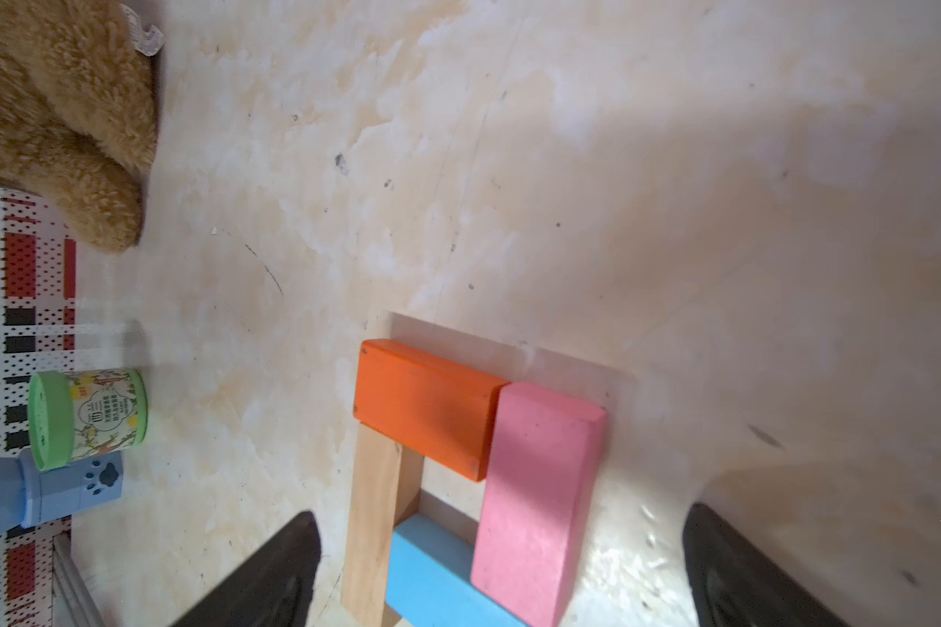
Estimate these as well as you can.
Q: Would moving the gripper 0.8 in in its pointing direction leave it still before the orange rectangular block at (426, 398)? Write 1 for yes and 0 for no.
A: 1
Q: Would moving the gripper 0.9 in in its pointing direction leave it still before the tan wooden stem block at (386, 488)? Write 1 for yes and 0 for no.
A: 1
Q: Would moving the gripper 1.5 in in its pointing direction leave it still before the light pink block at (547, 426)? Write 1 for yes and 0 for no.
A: 0
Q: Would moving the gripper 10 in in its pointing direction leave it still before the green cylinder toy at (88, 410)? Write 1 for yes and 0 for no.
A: 0
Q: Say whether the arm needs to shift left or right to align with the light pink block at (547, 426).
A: right
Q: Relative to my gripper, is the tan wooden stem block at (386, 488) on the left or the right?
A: That's left.
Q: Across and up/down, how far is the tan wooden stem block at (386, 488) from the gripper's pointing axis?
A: The gripper should go 1.6 in to the left and 1.0 in down.
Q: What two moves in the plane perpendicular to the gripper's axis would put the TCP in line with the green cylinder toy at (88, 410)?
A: To center the green cylinder toy at (88, 410) on the tool axis, the gripper moves 11.8 in to the left and 3.4 in down.
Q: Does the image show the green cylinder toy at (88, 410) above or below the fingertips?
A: In the image, the green cylinder toy at (88, 410) is above the fingertips.
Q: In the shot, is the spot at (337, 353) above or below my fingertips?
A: The spot at (337, 353) appears above the fingertips in the shot.
